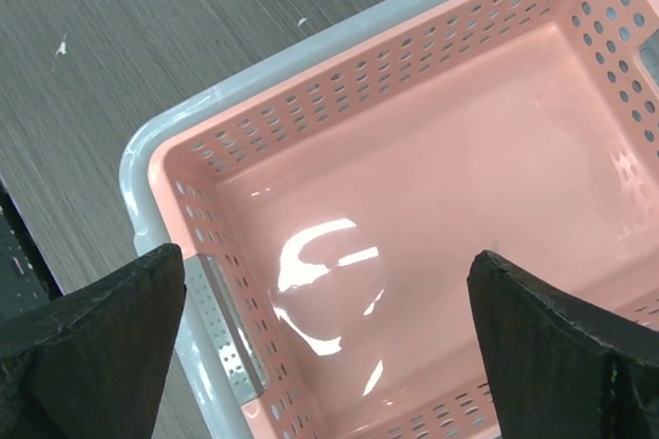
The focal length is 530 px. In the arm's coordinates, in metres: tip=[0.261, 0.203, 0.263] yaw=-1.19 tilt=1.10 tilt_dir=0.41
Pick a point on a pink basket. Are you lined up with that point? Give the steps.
Pink basket: at (458, 180)
Going straight down, the gripper lands at: (349, 294)
Offset right in the picture ≈ 0.077 m
Offset up in the picture ≈ 0.078 m
Picture right, in the arm's axes = (cos(yaw), sin(yaw)) = (cos(-1.19), sin(-1.19)) = (0.372, -0.928)
Picture up, in the arm's axes = (-sin(yaw), cos(yaw)) = (0.928, 0.372)
Move = offset right · picture right + offset up · picture up = 0.077 · (0.372, -0.928) + 0.078 · (0.928, 0.372) = (0.101, -0.042) m
Goal = tip + move = (0.261, 0.203) + (0.101, -0.042) = (0.362, 0.161) m
Distance to move = √(0.101² + (-0.042)²) = 0.109 m
Lined up (within 0.02 m)? 0.109 ≥ 0.02, so no
